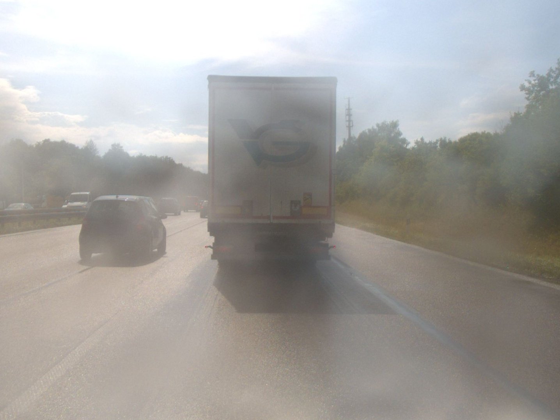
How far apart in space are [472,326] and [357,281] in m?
4.44

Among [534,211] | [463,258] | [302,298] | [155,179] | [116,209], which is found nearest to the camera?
[302,298]

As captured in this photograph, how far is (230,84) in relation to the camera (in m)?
12.2

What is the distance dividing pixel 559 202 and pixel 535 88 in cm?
888

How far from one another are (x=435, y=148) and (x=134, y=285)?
141 feet

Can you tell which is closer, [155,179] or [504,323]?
[504,323]

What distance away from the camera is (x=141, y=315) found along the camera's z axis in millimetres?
8211

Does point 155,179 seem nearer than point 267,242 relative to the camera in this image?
Yes

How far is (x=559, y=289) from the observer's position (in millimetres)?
11106

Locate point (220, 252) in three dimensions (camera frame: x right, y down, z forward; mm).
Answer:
(-1173, 801, 12480)

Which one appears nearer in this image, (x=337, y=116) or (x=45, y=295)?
(x=45, y=295)

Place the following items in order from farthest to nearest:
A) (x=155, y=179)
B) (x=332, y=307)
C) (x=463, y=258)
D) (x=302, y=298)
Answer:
(x=463, y=258) > (x=155, y=179) > (x=302, y=298) > (x=332, y=307)

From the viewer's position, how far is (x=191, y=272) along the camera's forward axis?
40.2 feet

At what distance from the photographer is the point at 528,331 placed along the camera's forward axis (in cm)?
760

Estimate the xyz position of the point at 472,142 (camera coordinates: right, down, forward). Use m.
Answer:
(13.07, -4.34, 42.87)

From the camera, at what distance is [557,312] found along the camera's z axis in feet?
29.8

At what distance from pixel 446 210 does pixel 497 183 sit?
324 inches

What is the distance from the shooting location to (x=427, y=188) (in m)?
50.7

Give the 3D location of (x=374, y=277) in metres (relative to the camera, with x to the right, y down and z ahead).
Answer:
(1.85, 1.26, 12.40)

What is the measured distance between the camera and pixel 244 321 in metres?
7.92

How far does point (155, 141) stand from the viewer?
12.1 meters

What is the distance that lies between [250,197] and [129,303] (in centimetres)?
408

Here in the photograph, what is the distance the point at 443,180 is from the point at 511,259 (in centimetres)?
3238
